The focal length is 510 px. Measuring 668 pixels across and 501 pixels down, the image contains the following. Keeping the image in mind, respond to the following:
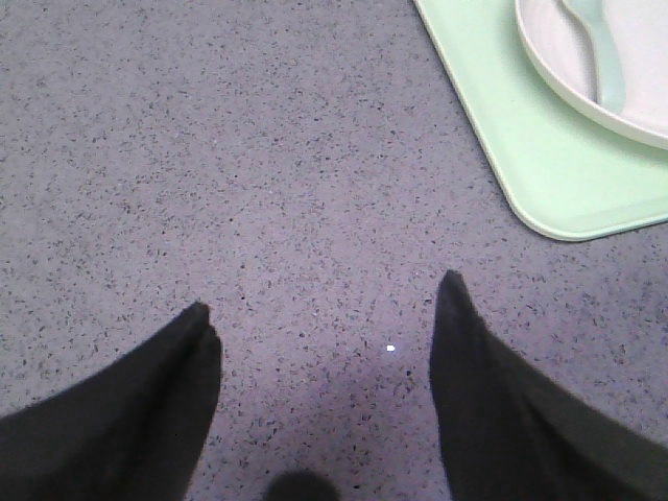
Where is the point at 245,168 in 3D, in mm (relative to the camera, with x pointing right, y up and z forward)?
(-58, 38, 332)

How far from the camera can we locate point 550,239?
0.988 ft

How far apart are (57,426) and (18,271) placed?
27.5 centimetres

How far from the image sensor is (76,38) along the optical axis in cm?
39.6

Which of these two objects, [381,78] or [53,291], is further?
[381,78]

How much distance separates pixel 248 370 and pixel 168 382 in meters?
0.188

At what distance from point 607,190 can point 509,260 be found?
0.079 meters

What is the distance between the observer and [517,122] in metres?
0.340

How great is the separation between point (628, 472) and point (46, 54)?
1.451 feet

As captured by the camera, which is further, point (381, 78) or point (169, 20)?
point (169, 20)

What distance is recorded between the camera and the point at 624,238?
11.78 inches

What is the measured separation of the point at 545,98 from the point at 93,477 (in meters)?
0.353

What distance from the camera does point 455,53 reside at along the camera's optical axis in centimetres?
37.3

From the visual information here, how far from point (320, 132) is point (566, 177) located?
0.158 metres

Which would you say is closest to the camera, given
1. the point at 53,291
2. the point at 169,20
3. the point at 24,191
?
the point at 53,291

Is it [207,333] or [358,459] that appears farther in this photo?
[358,459]

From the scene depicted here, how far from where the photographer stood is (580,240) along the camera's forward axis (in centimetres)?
29.9

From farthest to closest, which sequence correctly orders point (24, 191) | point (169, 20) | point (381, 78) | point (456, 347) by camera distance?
point (169, 20), point (381, 78), point (24, 191), point (456, 347)

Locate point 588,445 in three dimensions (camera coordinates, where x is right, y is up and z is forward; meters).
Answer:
(0.033, -0.028, 0.067)

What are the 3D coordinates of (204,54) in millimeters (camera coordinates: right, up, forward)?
(-97, 129, 383)

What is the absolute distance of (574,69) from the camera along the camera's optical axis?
1.185 feet

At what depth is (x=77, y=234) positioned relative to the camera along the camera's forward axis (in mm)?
312

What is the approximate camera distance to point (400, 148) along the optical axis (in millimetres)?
337
